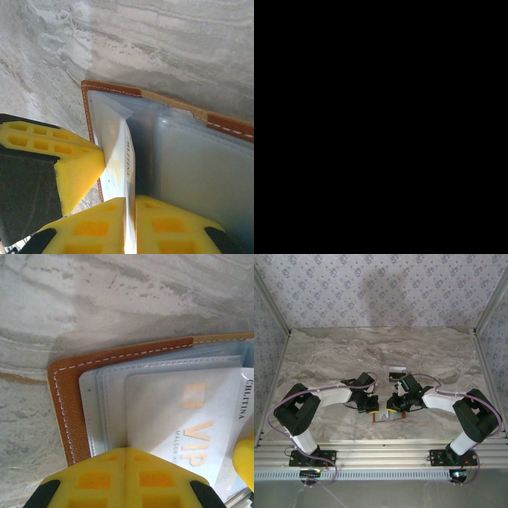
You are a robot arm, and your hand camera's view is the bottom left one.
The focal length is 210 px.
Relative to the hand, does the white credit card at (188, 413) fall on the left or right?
Right.
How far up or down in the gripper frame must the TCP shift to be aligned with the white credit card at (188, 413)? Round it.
2 cm up.
